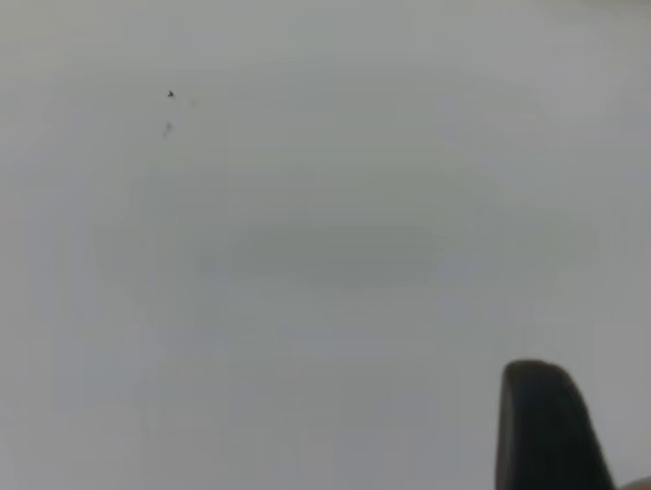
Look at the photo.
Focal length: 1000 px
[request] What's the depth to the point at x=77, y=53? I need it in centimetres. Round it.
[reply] 57 centimetres
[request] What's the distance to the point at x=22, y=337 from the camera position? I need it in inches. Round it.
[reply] 20 inches
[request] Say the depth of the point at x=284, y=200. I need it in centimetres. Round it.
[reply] 53 centimetres
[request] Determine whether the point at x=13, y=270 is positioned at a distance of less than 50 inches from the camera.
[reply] yes
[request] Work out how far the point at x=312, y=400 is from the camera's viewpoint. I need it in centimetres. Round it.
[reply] 49 centimetres
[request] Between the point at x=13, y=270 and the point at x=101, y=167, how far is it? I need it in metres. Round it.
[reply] 0.07 metres
